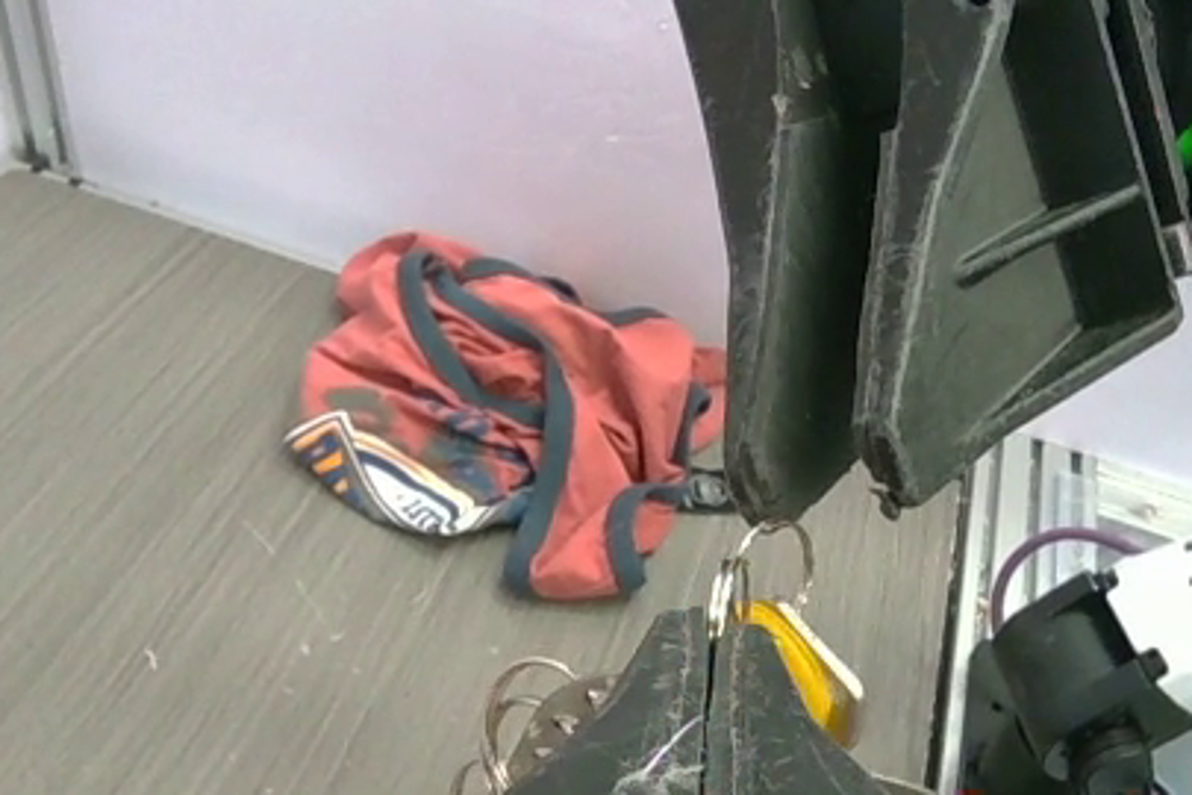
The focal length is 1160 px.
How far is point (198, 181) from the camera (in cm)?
85.0
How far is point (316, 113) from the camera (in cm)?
79.0
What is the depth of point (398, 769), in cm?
55.5
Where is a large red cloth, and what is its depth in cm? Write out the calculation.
Pixel: (472, 401)
Opposite edges: (339, 327), (682, 498)
Size in pixels = √((682 − 339)² + (498 − 327)²) = 383 px
Actual size ≈ 23.2 cm
Depth = focal length × actual size ÷ size in pixels = 1160 × 23.2 ÷ 383 = 70.3 cm
